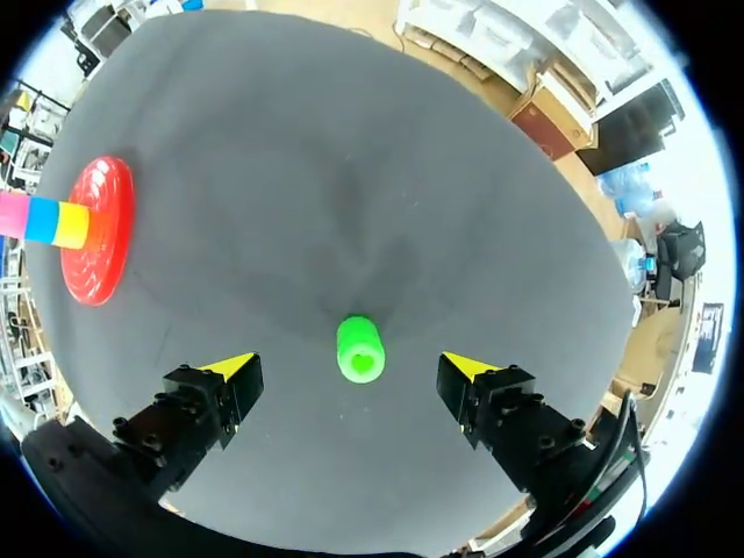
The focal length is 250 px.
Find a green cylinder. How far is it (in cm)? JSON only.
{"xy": [360, 351], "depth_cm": 11.5}
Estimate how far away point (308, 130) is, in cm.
16.7
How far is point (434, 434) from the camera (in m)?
0.169
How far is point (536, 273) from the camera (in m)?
0.171
